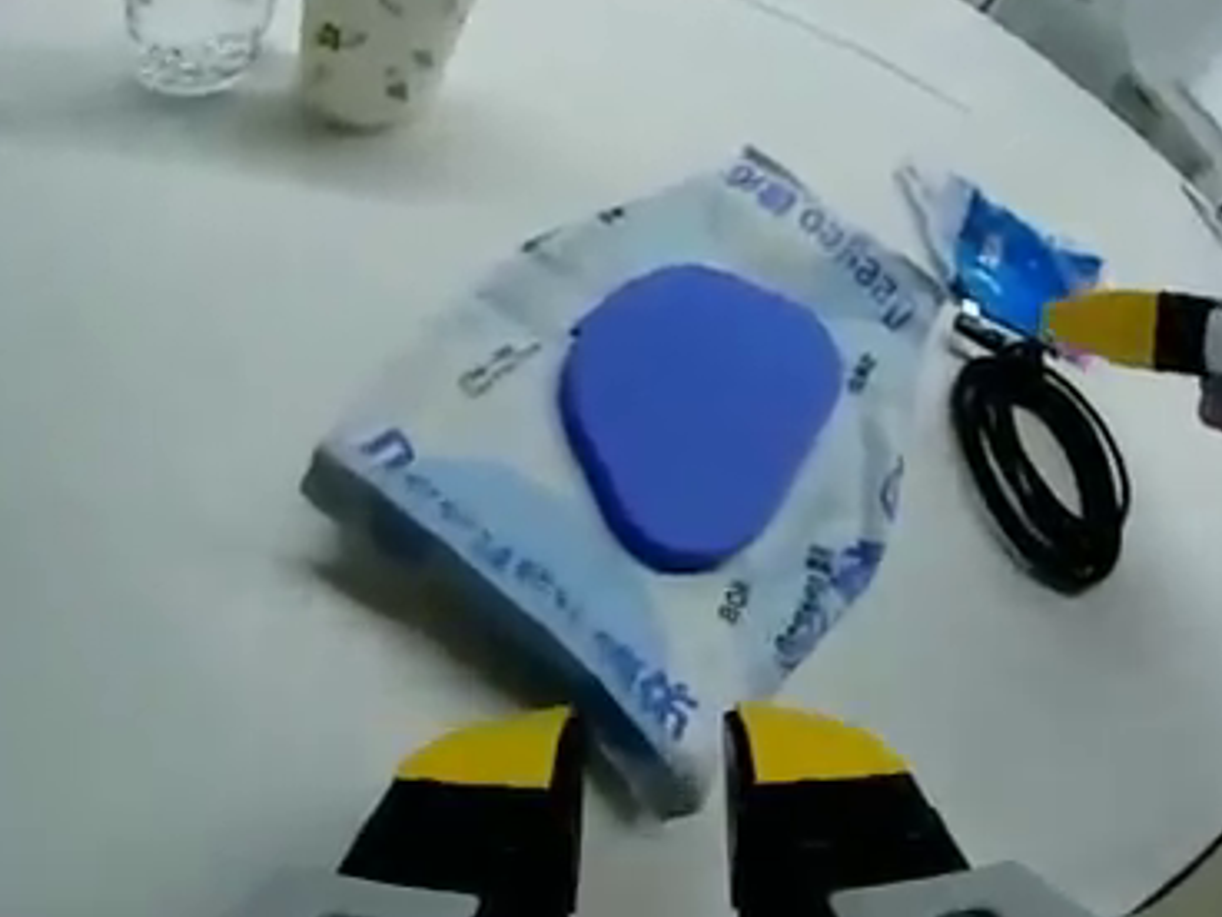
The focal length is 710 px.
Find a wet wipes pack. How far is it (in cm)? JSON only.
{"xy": [456, 473], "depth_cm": 15.1}
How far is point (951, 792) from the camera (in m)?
0.17
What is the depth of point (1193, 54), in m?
1.93
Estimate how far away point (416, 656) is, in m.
0.14
